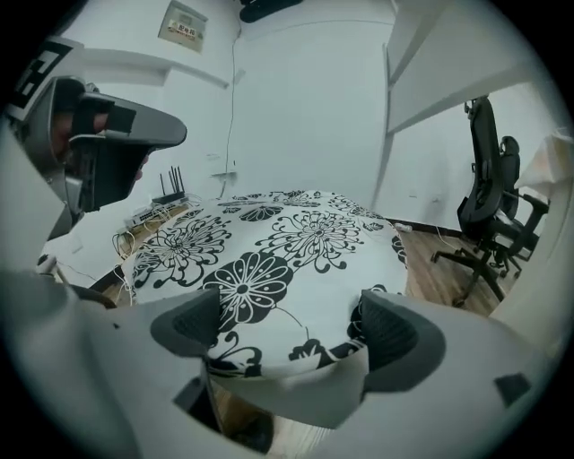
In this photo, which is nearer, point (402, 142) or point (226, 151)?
point (402, 142)

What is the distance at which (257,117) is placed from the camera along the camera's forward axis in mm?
1058

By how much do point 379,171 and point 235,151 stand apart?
133.3 cm

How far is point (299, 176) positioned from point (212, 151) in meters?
0.824

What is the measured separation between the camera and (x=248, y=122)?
110.0cm

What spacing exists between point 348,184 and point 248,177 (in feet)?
3.268

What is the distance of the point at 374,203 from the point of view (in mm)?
1065

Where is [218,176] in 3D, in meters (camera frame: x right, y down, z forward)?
(-0.650, -0.491, 1.149)

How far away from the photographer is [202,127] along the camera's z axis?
870 millimetres

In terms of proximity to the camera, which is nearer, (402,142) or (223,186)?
(402,142)

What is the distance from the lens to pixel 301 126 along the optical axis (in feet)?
3.251

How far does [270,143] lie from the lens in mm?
1142

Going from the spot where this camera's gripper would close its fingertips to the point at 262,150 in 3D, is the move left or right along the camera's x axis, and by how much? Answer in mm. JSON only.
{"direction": "left", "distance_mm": 238}

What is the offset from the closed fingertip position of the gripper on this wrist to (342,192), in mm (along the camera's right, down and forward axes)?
(488, -372, 1024)

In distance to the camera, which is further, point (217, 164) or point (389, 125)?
point (217, 164)

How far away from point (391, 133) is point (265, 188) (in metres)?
1.237

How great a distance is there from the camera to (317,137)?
993 mm

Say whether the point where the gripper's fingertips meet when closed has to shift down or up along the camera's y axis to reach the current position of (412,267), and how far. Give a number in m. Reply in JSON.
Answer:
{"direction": "down", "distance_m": 0.193}

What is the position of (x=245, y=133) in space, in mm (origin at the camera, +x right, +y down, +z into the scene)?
(-422, -951, 1160)

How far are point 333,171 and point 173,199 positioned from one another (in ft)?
4.067

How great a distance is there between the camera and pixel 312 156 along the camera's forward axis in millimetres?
1080

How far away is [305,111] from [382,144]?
0.681 metres

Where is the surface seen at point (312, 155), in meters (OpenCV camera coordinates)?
(0.214, -0.627, 1.076)

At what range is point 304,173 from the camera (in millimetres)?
1171

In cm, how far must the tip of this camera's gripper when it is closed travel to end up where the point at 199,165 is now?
126.9
